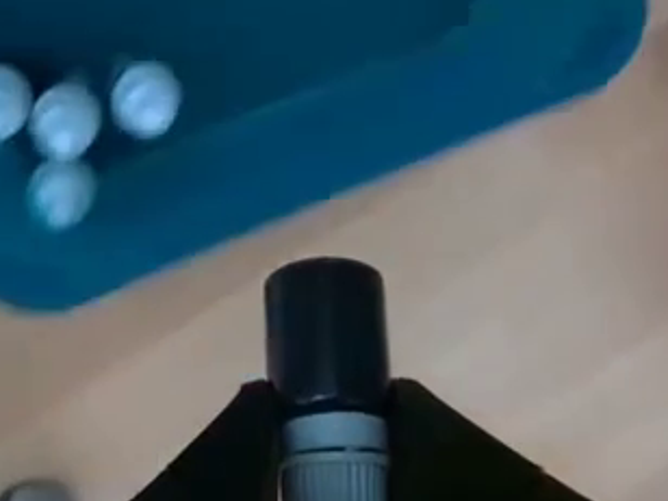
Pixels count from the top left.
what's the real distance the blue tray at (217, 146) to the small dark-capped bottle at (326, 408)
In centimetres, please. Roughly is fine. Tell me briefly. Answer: The distance is about 15 cm.
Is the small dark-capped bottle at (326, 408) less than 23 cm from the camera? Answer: Yes.
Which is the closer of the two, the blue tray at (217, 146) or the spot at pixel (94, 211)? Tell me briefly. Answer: The spot at pixel (94, 211).
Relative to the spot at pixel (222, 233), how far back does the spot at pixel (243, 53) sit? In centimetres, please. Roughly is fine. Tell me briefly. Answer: By about 4 cm.
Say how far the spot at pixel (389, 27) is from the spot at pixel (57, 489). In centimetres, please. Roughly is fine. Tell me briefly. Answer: Estimated: 22 cm.
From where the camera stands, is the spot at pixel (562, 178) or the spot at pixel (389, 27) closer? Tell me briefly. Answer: It looks like the spot at pixel (389, 27) is nearer.
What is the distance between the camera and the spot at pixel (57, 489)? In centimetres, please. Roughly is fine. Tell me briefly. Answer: Estimated at 27 cm.
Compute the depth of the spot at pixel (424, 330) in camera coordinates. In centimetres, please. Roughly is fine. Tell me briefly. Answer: 30 cm, roughly.
